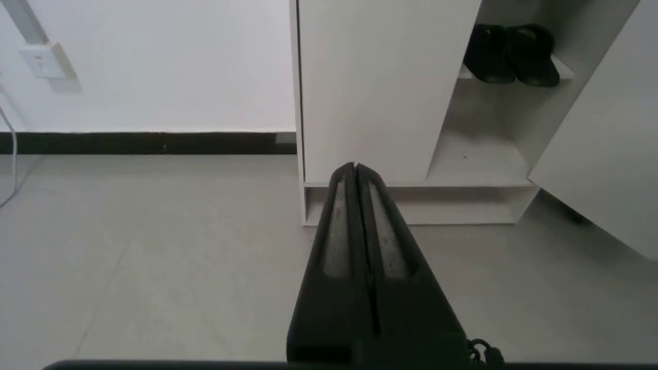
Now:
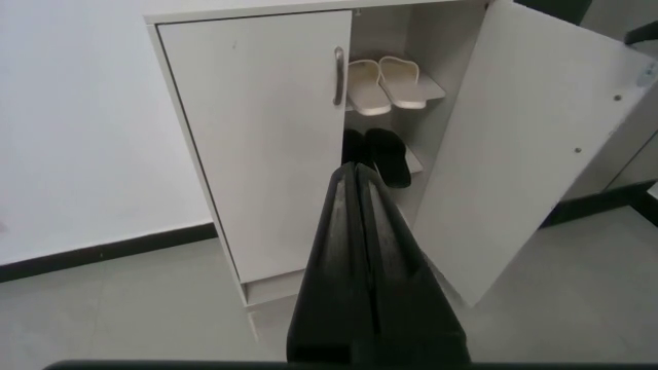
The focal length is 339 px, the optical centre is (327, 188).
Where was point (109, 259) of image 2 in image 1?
[171, 155]
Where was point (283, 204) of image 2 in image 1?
[390, 58]
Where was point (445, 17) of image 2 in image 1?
out of view
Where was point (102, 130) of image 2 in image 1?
out of view
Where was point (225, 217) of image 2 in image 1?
[314, 58]
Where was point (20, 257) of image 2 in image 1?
[89, 129]
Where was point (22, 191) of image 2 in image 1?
[101, 43]
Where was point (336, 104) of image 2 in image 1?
out of view
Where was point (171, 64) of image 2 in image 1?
out of view
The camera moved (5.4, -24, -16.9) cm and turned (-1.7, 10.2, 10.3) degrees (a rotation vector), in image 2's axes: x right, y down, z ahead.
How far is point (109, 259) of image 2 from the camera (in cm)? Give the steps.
Same point in image 1: (171, 155)
Lens distortion: small
Corrected for the turn = (171, 155) rotated by (1.7, -10.2, -10.3) degrees = (85, 178)
Parallax in y = 178 - 259 = -81 px
Pixels from centre = 178 - 188 = -10 px
Depth = (focal length * move down - pixels from centre * move ahead) / parallax = (339 * (-24) - (-10) * (-16.9)) / (-81) = (-8136 - 169) / (-81) = -8305 / (-81) = 102.5 cm
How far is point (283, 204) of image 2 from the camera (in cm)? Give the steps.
Same point in image 1: (390, 58)
Lens distortion: small
Corrected for the turn = (390, 58) rotated by (1.7, -10.2, -10.3) degrees = (305, 44)
Parallax in y = 44 - 204 = -160 px
Pixels from centre = 44 - 188 = -144 px
Depth = (focal length * move down - pixels from centre * move ahead) / parallax = (339 * (-24) - (-144) * (-16.9)) / (-160) = (-8136 - 2433.6) / (-160) = -10569.6 / (-160) = 66.1 cm
